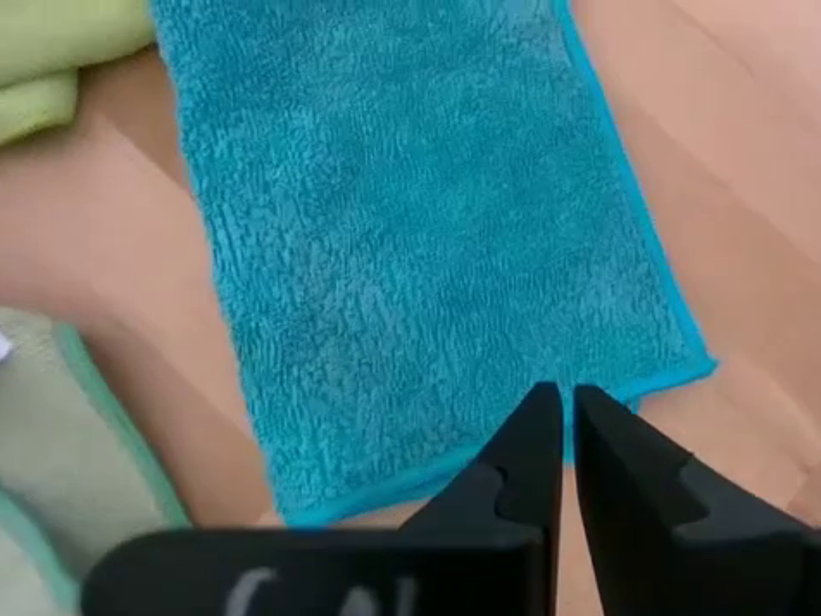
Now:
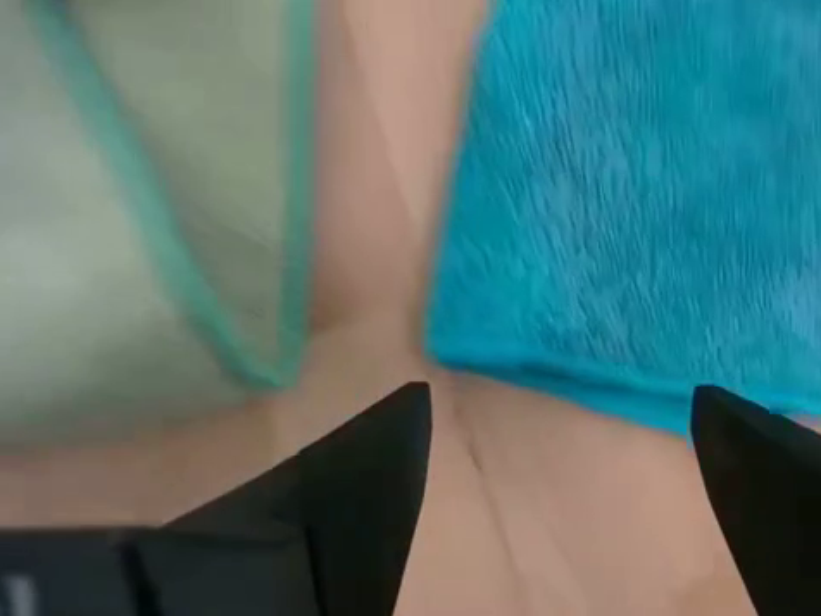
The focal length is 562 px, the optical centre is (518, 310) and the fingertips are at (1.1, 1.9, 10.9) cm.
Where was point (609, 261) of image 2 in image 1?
[404, 374]
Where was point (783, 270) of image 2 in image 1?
[568, 279]
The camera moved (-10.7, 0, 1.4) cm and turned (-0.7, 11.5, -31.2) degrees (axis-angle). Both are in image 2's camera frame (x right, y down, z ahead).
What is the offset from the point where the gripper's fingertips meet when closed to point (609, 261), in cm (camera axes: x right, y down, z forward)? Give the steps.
Same point in image 1: (404, 374)
Lens distortion: small
Corrected for the turn = (404, 374) rotated by (0.7, -11.5, 31.2) degrees = (269, 267)
Parallax in x = 269 - 609 = -340 px
Pixels from centre = 269 - 518 = -249 px
Depth = (focal length · move right - pixels from centre · move ahead) / parallax = (562 · (-10.7) - (-249) · 1.4) / (-340) = (-6013.4 - (-348.6)) / (-340) = -5664.8 / (-340) = 16.7 cm
Right of the camera = (x - centre x) · depth / focal length = (609 - 518) · 16.7 / 562 = 2.7 cm
Down from the camera = (y - centre y) · depth / focal length = (261 - 310) · 16.7 / 562 = -1.5 cm
Offset = (right, down, depth) - fingertips = (2.7, -1.5, 16.7) - (1.1, 1.9, 10.9) = (1.6, -3.4, 5.8) cm
Between the fingers? no
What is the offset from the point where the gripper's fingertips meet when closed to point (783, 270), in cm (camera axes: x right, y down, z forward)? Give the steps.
Same point in image 1: (568, 279)
Lens distortion: small
Corrected for the turn = (568, 279) rotated by (0.7, -11.5, 31.2) degrees = (471, 273)
Parallax in x = 471 - 783 = -312 px
Pixels from centre = 471 - 518 = -47 px
Depth = (focal length · move right - pixels from centre · move ahead) / parallax = (562 · (-10.7) - (-47) · 1.4) / (-312) = (-6013.4 - (-65.8)) / (-312) = -5947.6 / (-312) = 19.1 cm
Right of the camera = (x - centre x) · depth / focal length = (783 - 518) · 19.1 / 562 = 9.0 cm
Down from the camera = (y - centre y) · depth / focal length = (270 - 310) · 19.1 / 562 = -1.4 cm
Offset = (right, down, depth) - fingertips = (9.0, -1.4, 19.1) - (1.1, 1.9, 10.9) = (7.9, -3.3, 8.2) cm
Between the fingers? no
